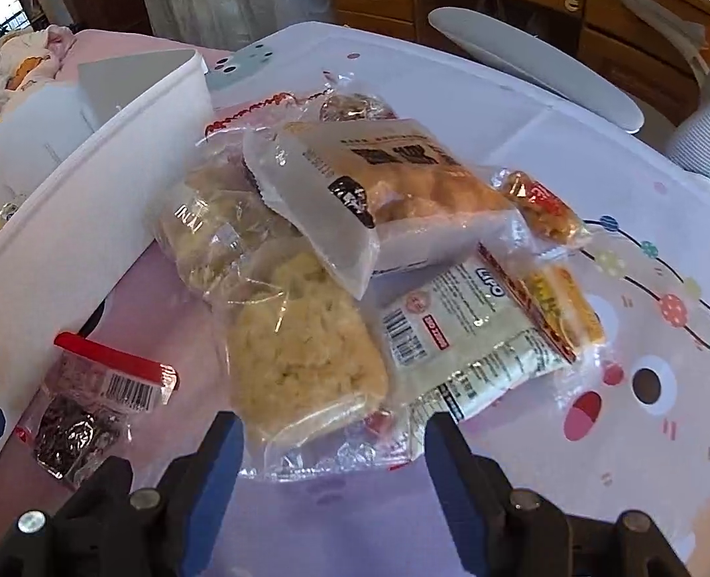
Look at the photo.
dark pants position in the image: no dark pants visible
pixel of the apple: no apple in view
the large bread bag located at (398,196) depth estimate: 15 cm
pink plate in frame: 0
